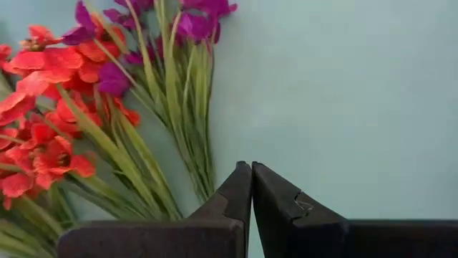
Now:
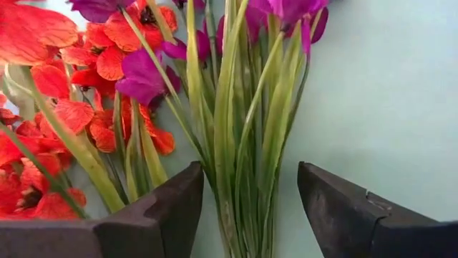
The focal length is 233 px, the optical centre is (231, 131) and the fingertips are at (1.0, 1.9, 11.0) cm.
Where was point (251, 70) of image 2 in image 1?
[181, 65]
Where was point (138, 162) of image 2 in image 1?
[120, 133]
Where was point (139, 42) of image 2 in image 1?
[106, 56]
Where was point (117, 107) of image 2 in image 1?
[99, 100]
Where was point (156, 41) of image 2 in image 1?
[115, 52]
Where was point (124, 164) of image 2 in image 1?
[112, 135]
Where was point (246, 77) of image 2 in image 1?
[179, 69]
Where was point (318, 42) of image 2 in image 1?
[218, 43]
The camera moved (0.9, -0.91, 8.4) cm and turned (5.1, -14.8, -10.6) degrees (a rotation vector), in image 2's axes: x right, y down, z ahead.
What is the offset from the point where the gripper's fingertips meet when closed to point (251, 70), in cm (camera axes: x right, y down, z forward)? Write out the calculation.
Match in image 1: (181, 65)
Lens distortion: small
Without the rotation = (181, 65) rotated by (-5.1, 14.8, 10.6) degrees = (253, 85)
Shift in y = 85 - 70 = 15 px
Pixels from centre = 85 - 131 = -46 px
Depth = (focal length * move down - pixels from centre * move ahead) / shift = (233 * (-0.91) - (-46) * 8.4) / 15 = (-212.03 - (-386.4)) / 15 = 174.37 / 15 = 11.6 cm
Right of the camera = (x - centre x) * depth / focal length = (251 - 231) * 11.6 / 233 = 1.0 cm
Down from the camera = (y - centre y) * depth / focal length = (70 - 131) * 11.6 / 233 = -3.0 cm
From the fingertips = (right, down, depth) - fingertips = (1.0, -3.0, 11.6) - (1.0, 1.9, 11.0) = (0.0, -4.9, 0.6) cm
Between the fingers? no
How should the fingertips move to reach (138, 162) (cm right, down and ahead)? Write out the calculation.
Match in image 1: (120, 133)
Lens distortion: small
Without the rotation = (120, 133) rotated by (-5.1, 14.8, 10.6) degrees = (186, 139)
Shift in x = 186 - 138 = 48 px
Pixels from centre = 186 - 231 = -45 px
Depth = (focal length * move right - pixels from centre * move ahead) / shift = (233 * 0.9 - (-45) * 8.4) / 48 = (209.7 - (-378)) / 48 = 587.7 / 48 = 12.2 cm
Right of the camera = (x - centre x) * depth / focal length = (138 - 231) * 12.2 / 233 = -4.9 cm
Down from the camera = (y - centre y) * depth / focal length = (162 - 131) * 12.2 / 233 = 1.6 cm
From the fingertips = (right, down, depth) - fingertips = (-4.9, 1.6, 12.2) - (1.0, 1.9, 11.0) = (-5.9, -0.3, 1.2) cm
Between the fingers? no
